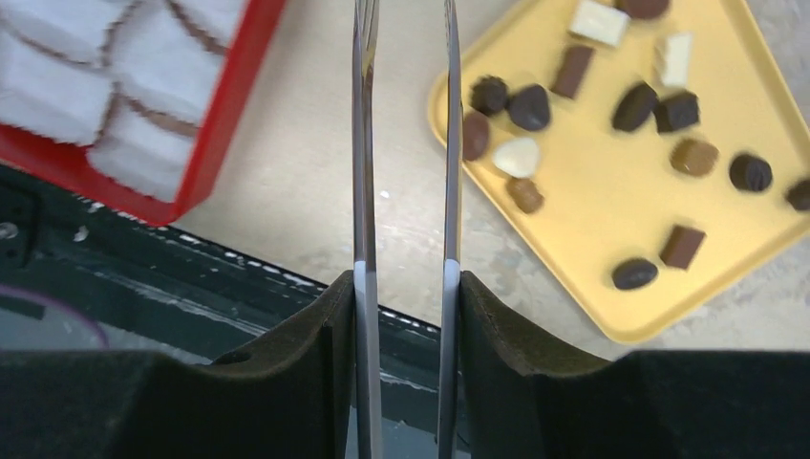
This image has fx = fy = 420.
Q1. Of left or right, which half of the picture contains the yellow tray at (614, 190)?
A1. right

Q2. Within the frame, could more equal-width items be lined up side by side to the right of the yellow tray at (614, 190) than to its left?
A2. no

